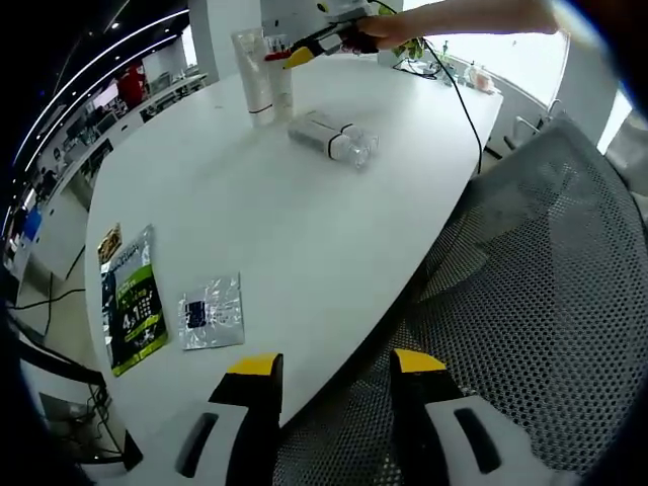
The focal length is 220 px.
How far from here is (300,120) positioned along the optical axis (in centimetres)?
25.6

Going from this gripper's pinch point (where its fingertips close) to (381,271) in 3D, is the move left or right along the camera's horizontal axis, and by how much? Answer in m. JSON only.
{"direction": "right", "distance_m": 0.041}

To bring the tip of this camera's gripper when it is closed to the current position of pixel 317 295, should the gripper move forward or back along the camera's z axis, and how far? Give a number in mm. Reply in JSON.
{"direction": "forward", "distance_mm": 37}

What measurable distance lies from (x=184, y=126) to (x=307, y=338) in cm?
57.0

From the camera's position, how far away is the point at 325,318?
152 mm

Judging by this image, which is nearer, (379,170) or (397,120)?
(379,170)

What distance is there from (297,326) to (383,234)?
10.8 cm

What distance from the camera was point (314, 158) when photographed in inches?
9.73

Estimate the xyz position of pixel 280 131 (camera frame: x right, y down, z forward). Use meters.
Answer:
(-0.084, -0.199, 0.290)

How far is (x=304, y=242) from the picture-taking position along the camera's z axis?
185mm

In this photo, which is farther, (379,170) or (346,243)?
(379,170)

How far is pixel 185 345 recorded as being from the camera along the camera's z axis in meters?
0.136

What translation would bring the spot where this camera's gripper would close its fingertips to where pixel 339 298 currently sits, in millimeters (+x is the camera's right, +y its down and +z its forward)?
(7, -19, 36)

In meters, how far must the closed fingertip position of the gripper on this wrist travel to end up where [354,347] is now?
0.028

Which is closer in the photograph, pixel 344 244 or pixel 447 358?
pixel 447 358

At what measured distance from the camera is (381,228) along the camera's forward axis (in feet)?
0.630

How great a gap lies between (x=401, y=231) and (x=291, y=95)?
0.305 metres

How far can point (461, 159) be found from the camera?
0.857 feet

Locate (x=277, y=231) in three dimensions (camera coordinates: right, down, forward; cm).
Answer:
(-5.2, -2.3, 19.1)

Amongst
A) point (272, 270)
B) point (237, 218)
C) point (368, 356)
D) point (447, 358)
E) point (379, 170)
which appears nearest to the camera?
point (447, 358)

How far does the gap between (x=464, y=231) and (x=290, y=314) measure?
0.623ft

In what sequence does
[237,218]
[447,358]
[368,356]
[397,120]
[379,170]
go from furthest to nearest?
[397,120], [379,170], [237,218], [368,356], [447,358]

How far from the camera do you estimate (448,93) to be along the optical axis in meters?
0.499

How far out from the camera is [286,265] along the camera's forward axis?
6.83 inches

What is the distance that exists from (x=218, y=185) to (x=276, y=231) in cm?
11.8

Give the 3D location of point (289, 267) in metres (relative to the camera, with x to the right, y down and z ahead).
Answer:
(-0.037, 0.009, 0.173)

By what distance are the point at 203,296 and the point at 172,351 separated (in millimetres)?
60
